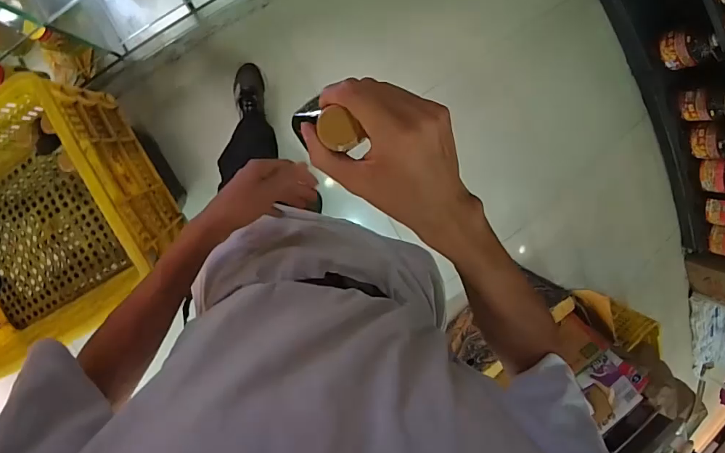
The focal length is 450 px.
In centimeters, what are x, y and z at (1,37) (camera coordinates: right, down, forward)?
(-69.1, -35.1, 59.6)

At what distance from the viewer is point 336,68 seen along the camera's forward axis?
1.425 metres

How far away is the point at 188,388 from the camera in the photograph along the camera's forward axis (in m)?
0.266

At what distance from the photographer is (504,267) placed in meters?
0.346

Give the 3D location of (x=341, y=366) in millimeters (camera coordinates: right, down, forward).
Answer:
(-11, 97, 300)

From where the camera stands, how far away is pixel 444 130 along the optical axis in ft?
0.948

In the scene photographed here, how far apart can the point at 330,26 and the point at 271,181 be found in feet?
3.604

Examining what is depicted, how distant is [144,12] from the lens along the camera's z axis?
99.4cm

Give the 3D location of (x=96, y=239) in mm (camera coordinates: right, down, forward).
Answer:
(-548, 43, 813)

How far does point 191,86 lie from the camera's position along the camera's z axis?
1.330 meters

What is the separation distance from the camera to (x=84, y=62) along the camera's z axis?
90.9 centimetres

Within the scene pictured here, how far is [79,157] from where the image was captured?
49.0 centimetres

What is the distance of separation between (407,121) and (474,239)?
0.113m

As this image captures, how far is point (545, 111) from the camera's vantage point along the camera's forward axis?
4.799 feet
